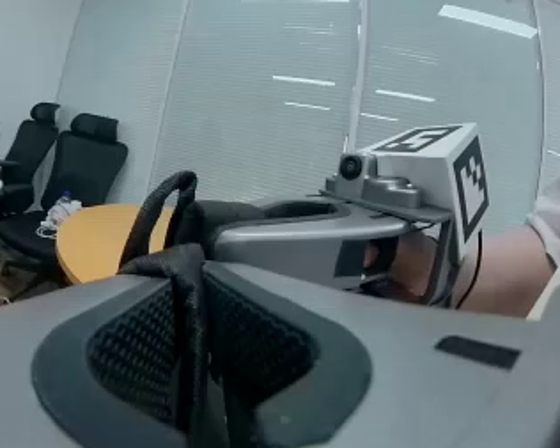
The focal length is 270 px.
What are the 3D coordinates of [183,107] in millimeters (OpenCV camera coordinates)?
(-552, -679, 1398)

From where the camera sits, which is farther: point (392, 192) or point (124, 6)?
point (124, 6)

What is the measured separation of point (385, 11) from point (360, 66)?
0.366 m

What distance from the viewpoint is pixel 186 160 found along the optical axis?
145.8 centimetres

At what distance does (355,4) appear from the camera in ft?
3.894

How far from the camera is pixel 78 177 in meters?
1.353

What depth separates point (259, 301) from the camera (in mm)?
89

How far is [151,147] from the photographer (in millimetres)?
1464

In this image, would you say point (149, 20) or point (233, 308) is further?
point (149, 20)

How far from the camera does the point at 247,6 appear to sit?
1.235 meters

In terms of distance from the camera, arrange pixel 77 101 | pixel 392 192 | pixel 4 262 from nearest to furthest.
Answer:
pixel 392 192 → pixel 4 262 → pixel 77 101

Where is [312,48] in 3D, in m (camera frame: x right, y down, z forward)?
(0.229, -0.910, 1.267)

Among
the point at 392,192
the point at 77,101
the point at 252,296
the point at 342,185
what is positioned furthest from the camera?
the point at 77,101

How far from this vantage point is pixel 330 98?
4.318 feet

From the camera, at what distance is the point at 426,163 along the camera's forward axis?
174 millimetres

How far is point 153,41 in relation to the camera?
52.24 inches

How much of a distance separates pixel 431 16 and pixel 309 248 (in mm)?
1706

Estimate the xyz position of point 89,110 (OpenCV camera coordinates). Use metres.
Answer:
(-1.350, -0.760, 1.463)

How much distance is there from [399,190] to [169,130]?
5.063 ft

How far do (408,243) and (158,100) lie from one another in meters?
1.657

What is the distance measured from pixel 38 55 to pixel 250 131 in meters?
2.010

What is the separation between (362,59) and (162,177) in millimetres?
1322
